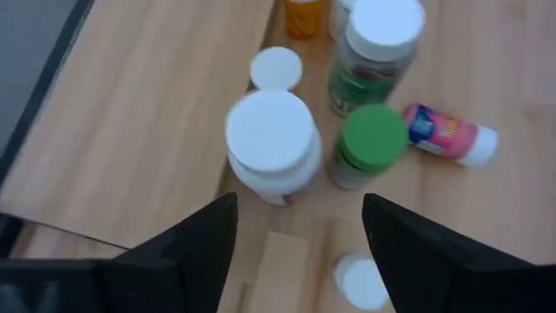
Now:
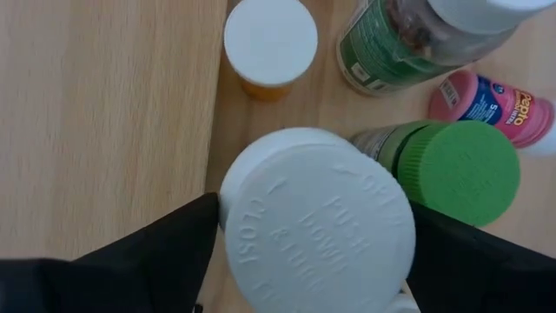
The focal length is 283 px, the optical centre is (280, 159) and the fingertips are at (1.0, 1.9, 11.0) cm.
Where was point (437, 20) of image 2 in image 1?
[361, 58]
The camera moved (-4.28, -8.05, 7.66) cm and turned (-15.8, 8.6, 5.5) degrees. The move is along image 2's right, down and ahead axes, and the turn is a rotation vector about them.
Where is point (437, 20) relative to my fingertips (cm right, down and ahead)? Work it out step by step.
Match in image 1: (361, 58)
Lens distortion: small
Corrected for the turn = (361, 58) rotated by (15.8, -8.6, -5.5) degrees = (310, -44)
Disparity in x = 310 - 437 = -127 px
Pixels from centre = 310 - 280 = 30 px
Depth = (focal length * move right - pixels from centre * move ahead) / disparity = (283 * (-4.28) - 30 * 7.66) / (-127) = (-1211.24 - 229.8) / (-127) = -1441.04 / (-127) = 11.3 cm
Right of the camera = (x - centre x) * depth / focal length = (437 - 280) * 11.3 / 283 = 6.3 cm
Down from the camera = (y - centre y) * depth / focal length = (20 - 159) * 11.3 / 283 = -5.6 cm
From the fingertips = (right, down, depth) - fingertips = (6.3, -5.6, 11.3) - (1.0, 1.9, 11.0) = (5.3, -7.5, 0.3) cm
Between the fingers? no
